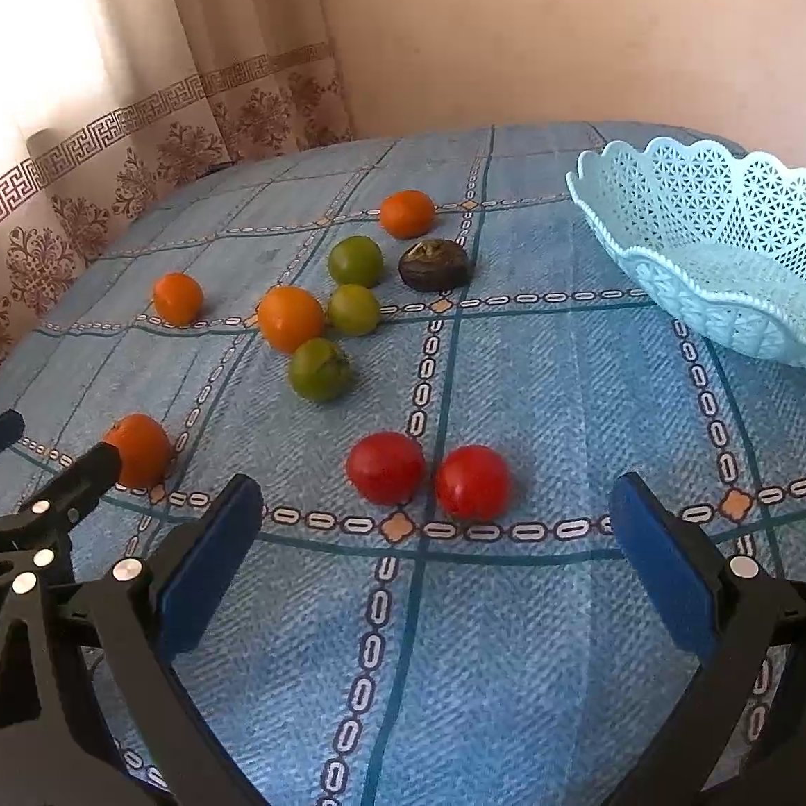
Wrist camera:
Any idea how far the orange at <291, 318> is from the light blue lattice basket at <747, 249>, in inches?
About 11.2 inches, straight-line.
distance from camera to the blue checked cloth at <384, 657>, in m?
0.115 metres.
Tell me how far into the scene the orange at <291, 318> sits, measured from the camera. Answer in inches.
It's 8.5 inches away.
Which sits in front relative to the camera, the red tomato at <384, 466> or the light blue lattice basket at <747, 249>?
I'd say the red tomato.
